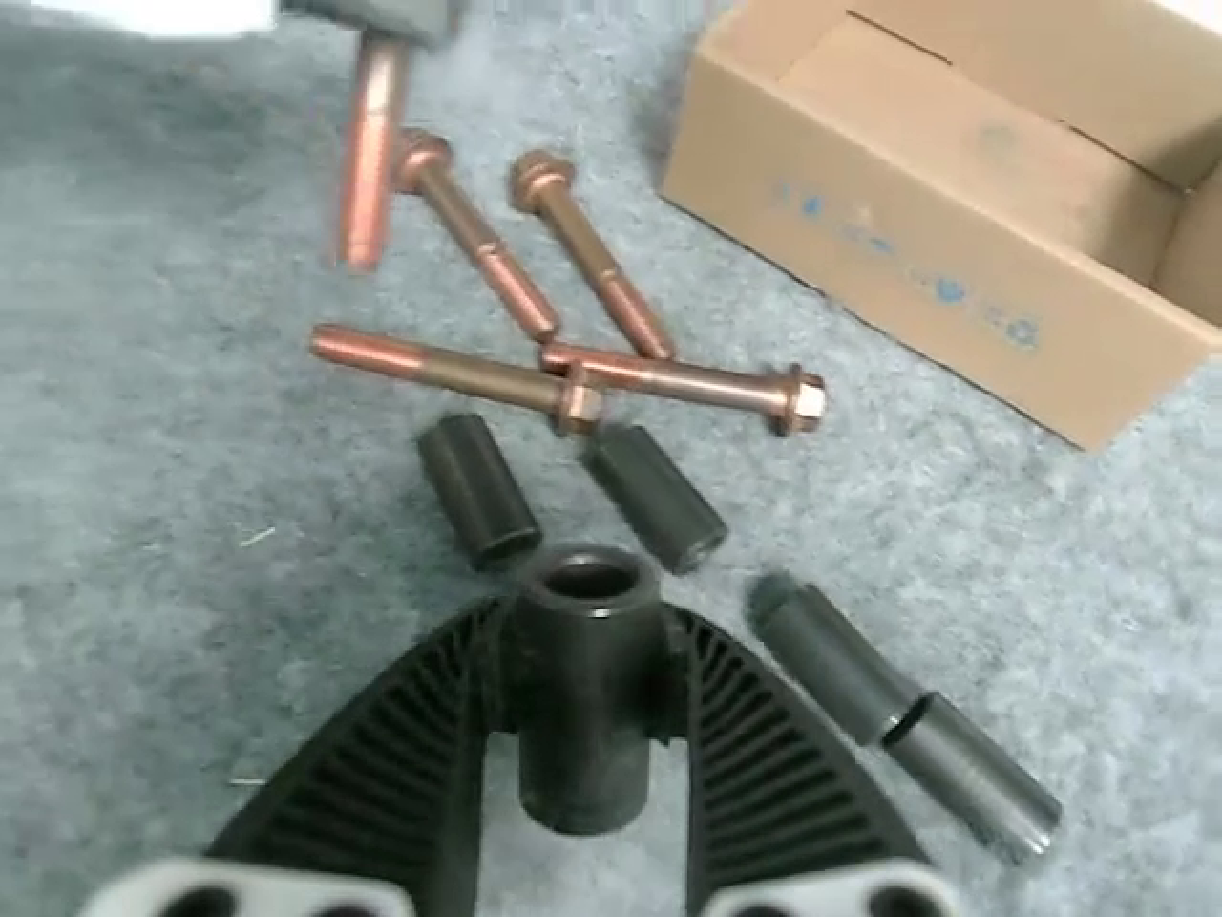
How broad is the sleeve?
I'd put it at 2.4 cm.
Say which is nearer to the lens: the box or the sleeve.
The sleeve is the nearer one.
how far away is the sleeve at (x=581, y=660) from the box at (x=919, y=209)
~17.1 cm
